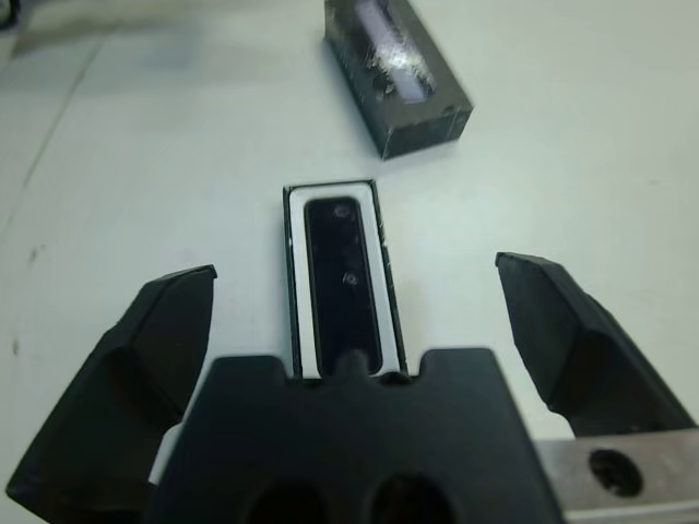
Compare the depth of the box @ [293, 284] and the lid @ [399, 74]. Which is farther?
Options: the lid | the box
the lid
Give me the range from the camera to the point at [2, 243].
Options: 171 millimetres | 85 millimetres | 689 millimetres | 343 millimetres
171 millimetres
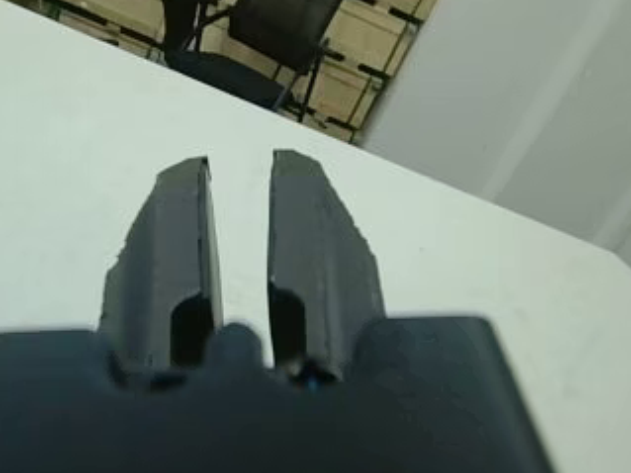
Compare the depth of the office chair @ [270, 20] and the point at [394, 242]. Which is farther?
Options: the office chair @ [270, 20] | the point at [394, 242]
the office chair @ [270, 20]
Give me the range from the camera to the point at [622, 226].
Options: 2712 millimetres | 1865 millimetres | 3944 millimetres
2712 millimetres
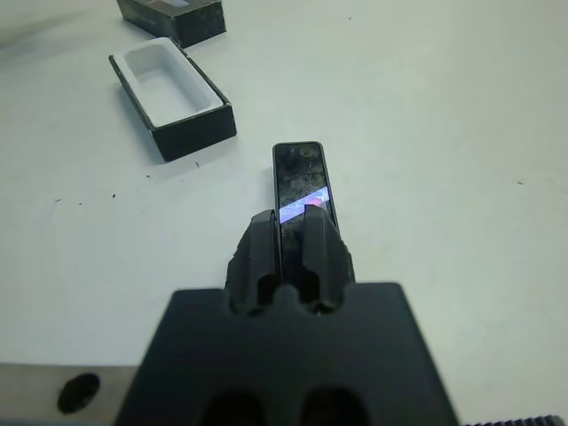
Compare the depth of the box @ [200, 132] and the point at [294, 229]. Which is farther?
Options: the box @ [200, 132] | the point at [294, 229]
the box @ [200, 132]
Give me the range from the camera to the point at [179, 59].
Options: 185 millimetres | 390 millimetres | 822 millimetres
185 millimetres
